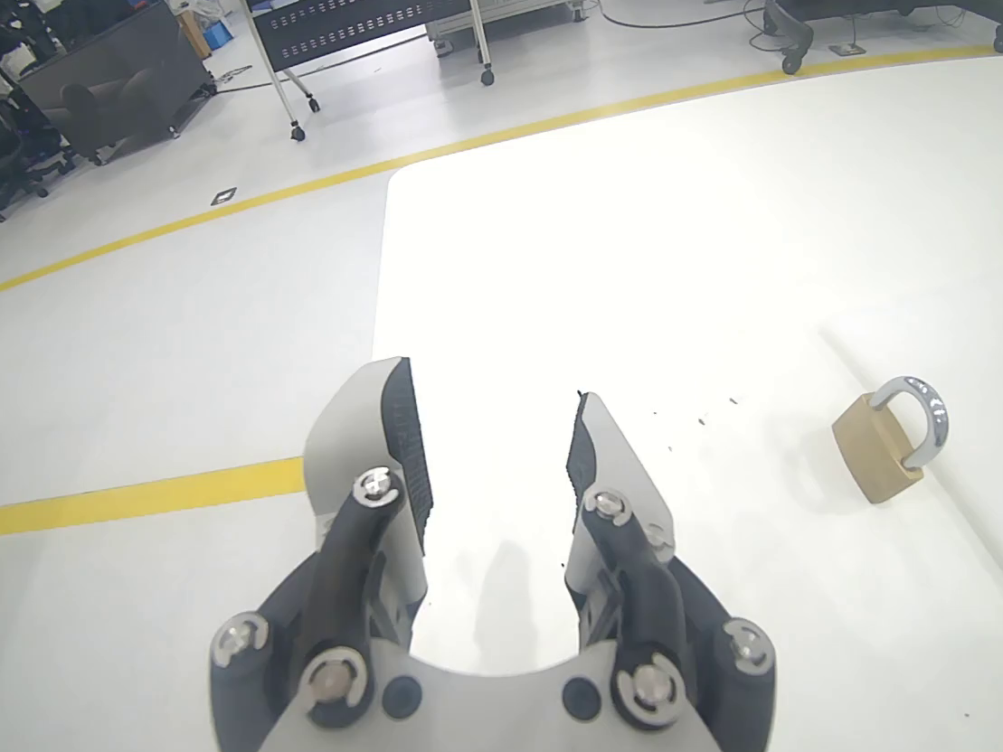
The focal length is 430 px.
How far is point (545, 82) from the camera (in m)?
2.051
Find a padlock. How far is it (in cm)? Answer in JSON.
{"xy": [870, 460], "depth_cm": 19.8}
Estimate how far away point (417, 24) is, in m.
1.981
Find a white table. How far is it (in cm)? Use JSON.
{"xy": [659, 242], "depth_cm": 32.6}
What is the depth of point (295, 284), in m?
1.538
